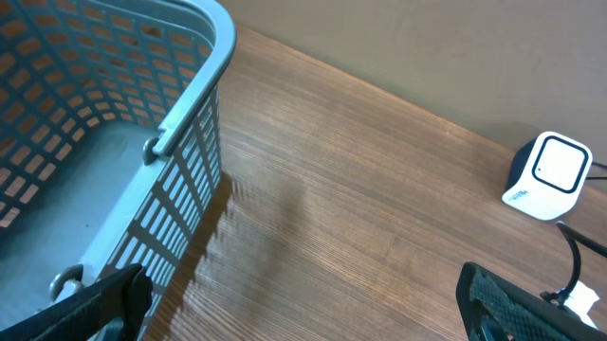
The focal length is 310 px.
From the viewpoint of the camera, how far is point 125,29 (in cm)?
34.2

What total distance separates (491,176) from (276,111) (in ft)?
1.383

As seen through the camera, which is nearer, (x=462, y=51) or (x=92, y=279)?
(x=92, y=279)

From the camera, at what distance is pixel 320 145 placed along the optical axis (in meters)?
0.564

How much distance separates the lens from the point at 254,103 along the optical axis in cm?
59.6

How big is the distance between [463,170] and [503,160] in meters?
0.091

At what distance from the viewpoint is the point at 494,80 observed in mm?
532

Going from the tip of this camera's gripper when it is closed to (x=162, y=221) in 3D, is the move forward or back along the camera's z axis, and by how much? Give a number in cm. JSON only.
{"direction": "forward", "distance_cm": 19.9}

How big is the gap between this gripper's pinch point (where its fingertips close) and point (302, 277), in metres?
0.377

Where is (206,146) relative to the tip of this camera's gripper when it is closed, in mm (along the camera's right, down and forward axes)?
(-108, -62, 248)

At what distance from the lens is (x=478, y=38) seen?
0.492m

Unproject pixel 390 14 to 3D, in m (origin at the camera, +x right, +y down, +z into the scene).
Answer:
(0.149, -0.271, 0.528)

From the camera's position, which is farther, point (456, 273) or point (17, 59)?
point (456, 273)

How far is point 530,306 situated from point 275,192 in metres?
0.456

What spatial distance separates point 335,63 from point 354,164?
9.83 inches

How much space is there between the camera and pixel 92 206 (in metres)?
0.445

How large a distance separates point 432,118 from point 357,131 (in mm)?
163

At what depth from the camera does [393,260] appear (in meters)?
0.476

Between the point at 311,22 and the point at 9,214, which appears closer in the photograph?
the point at 9,214

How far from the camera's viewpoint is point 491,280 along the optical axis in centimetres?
7.8

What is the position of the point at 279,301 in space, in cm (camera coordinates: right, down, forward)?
(-3.5, 18.5, 43.4)

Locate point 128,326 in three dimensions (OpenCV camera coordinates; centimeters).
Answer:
(-4.9, 4.4, 8.5)

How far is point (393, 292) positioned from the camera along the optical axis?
0.454 m

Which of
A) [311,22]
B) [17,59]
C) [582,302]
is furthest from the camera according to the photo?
[311,22]

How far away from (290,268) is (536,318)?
1.364 ft

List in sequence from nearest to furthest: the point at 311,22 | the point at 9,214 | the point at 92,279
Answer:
the point at 92,279, the point at 9,214, the point at 311,22

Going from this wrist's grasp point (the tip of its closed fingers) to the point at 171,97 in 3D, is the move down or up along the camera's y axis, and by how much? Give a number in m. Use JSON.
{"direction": "up", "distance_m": 0.135}
